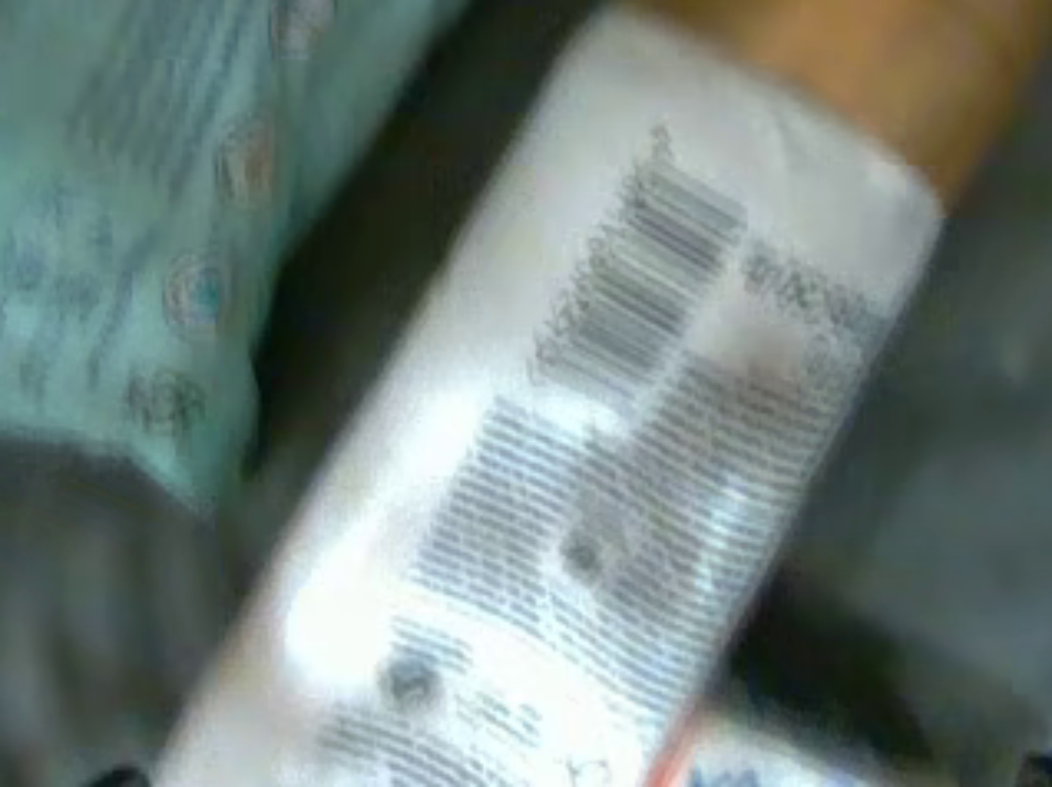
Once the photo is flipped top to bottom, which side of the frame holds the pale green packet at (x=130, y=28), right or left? Left
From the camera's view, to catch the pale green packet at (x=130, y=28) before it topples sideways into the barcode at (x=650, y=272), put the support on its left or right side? Right
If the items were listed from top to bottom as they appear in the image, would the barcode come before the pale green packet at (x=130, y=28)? No
